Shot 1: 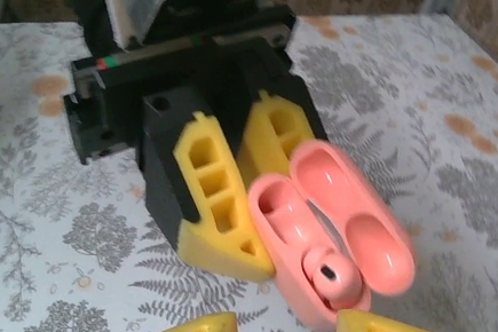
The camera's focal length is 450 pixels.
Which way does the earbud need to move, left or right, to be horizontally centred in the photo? left
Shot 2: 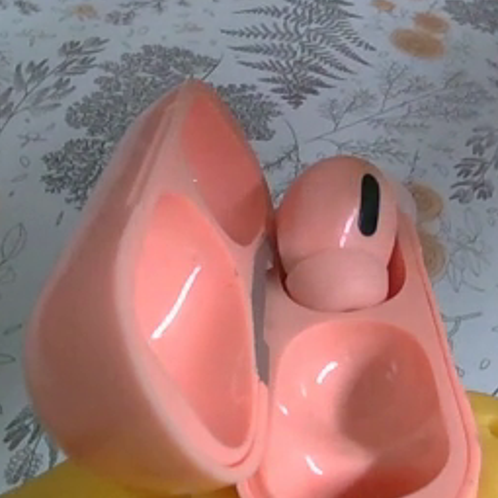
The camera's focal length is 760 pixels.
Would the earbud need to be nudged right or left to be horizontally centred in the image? left
